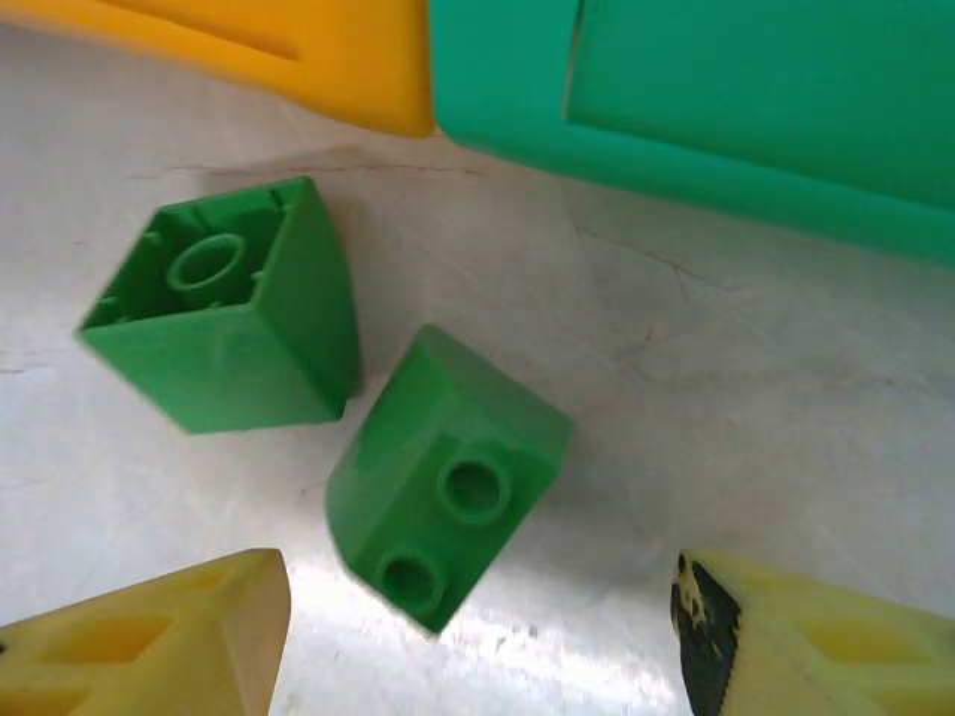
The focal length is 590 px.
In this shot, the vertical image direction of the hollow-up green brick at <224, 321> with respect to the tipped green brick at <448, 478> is up.
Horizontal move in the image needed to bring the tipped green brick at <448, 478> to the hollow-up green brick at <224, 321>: left.
